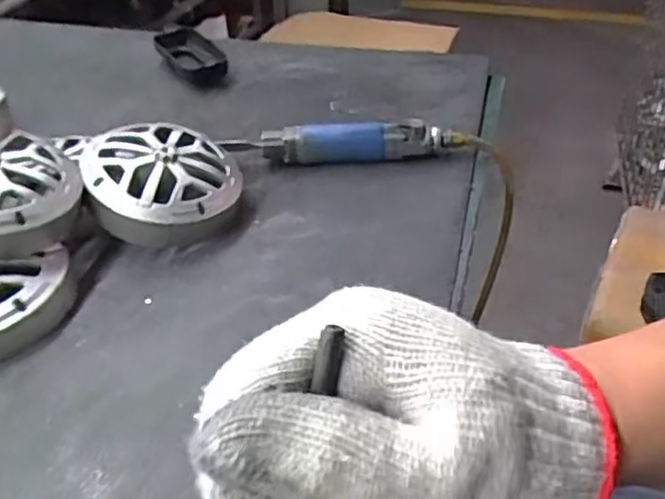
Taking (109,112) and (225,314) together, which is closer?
(225,314)

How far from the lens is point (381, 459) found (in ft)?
0.554

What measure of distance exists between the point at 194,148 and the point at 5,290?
17.4 cm

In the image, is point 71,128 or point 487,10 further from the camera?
point 487,10

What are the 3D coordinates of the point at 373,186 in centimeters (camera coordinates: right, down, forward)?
(3.4, -5.3, 54.8)

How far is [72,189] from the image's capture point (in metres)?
0.458

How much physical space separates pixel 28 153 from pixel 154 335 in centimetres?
15.9

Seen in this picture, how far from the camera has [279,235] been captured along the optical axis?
0.502m

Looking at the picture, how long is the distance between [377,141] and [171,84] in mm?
248

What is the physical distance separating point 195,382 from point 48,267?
0.134m

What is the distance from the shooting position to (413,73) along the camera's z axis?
695mm

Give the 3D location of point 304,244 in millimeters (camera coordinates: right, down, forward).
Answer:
(-21, -4, 497)

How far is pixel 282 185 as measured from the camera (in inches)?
21.45

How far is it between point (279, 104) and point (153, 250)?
0.243 metres

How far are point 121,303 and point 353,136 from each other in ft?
0.778

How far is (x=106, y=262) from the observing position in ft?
1.567

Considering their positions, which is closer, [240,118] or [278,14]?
[240,118]

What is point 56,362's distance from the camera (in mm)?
410

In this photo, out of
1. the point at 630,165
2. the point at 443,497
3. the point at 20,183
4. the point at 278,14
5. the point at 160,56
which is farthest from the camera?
the point at 278,14

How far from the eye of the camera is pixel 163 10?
4.863ft

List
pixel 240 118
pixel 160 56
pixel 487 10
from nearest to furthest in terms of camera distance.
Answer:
pixel 240 118 < pixel 160 56 < pixel 487 10

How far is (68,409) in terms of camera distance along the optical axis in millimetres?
381

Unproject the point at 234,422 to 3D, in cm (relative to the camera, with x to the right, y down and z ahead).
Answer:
(-2.4, 4.3, 16.1)
